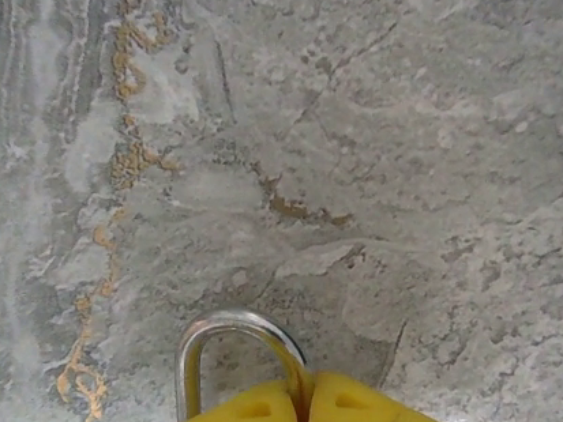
> please estimate depth for the surface at column 228, row 217
[cm]
9.6
> The surface at column 319, row 157 — depth in cm?
9.4
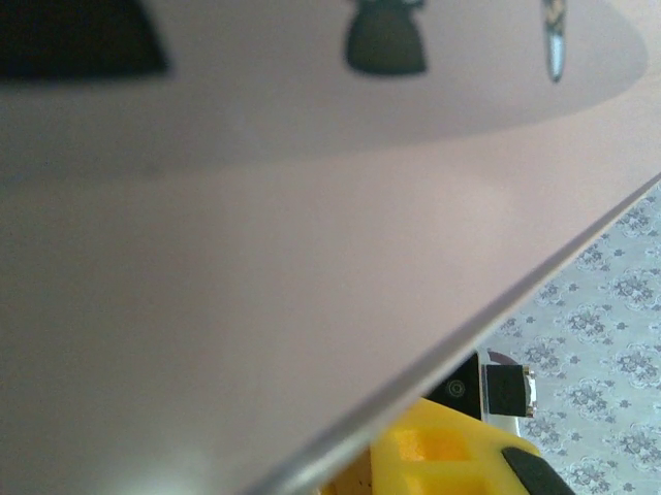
> please estimate depth for the surface at column 598, row 373
[cm]
59.4
> The surface at column 422, row 429 — depth in cm?
7.0
